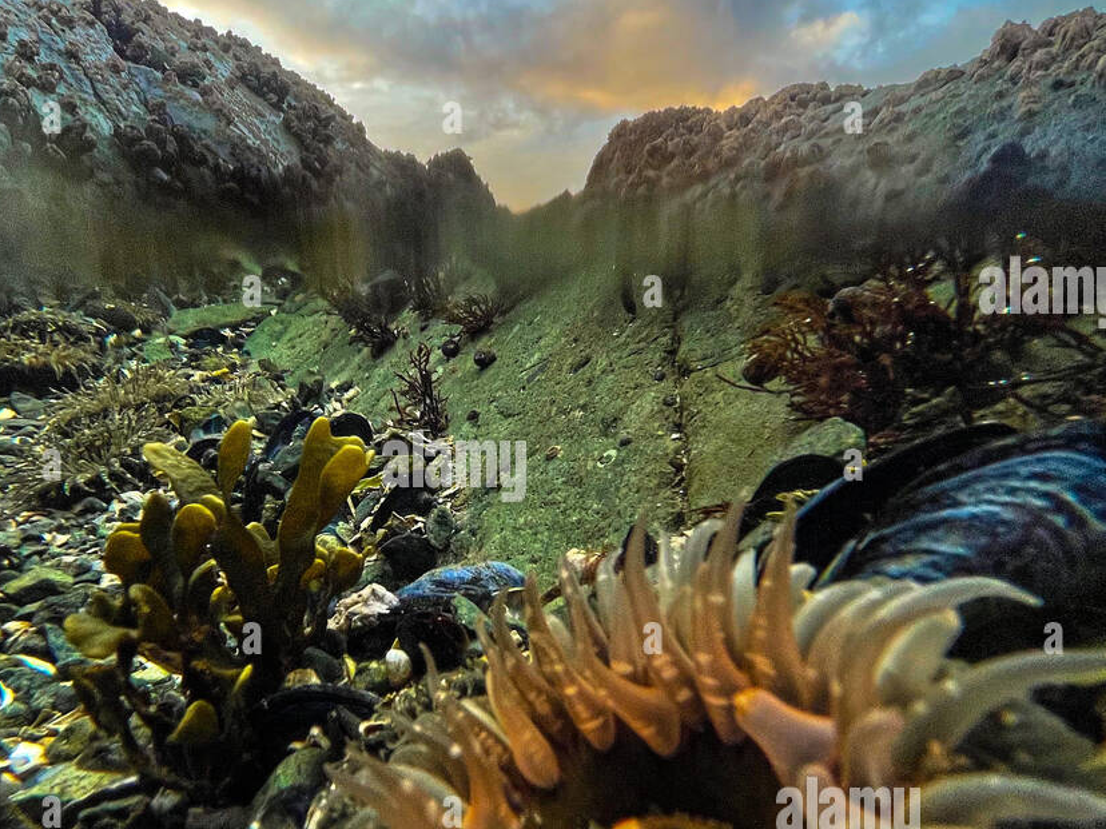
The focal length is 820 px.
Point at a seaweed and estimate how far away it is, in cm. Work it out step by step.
Location: (215, 604)
Opposite edges: (132, 762), (318, 418)
Span in the image = sqrt((318 - 132)^2 + (762 - 418)^2) = 391 px
Physical span ≈ 10.2 cm
Distance from the camera = focal length * physical span / span in the image = 820 * 10.2 / 391 = 21.4 cm
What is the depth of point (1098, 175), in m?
0.32
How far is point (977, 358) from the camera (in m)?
0.27
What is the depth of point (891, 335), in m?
0.28
